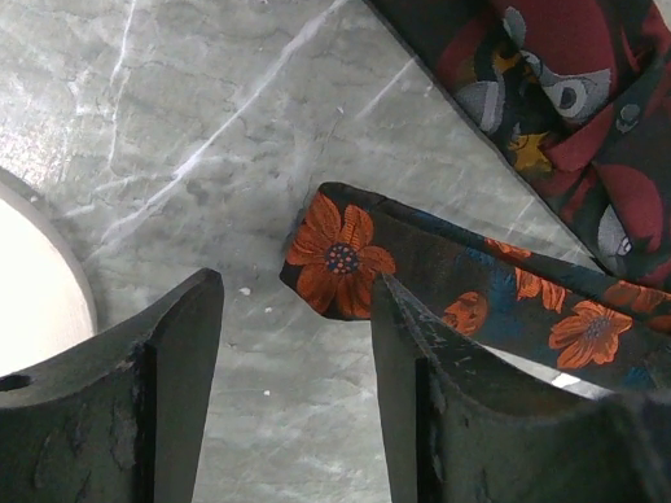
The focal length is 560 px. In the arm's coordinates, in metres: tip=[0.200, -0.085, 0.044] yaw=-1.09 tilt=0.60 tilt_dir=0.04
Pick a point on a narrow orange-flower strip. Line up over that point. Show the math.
Narrow orange-flower strip: at (336, 253)
Going straight down, the gripper lands at: (267, 229)
Error right in the image ≈ 0.016 m
Error up in the image ≈ 0.001 m
Image right, in the arm's axes = (cos(yaw), sin(yaw)) = (cos(-1.09), sin(-1.09)) = (0.462, -0.887)
Image up, in the arm's axes = (-sin(yaw), cos(yaw)) = (0.887, 0.462)
Move = error right × image right + error up × image up = 0.016 × (0.462, -0.887) + 0.001 × (0.887, 0.462) = (0.008, -0.014) m
Target = tip + move = (0.200, -0.085) + (0.008, -0.014) = (0.208, -0.099) m
Distance to move = √(0.008² + (-0.014)²) = 0.016 m
Lined up already (within 0.02 m)? 0.016 < 0.02, so yes
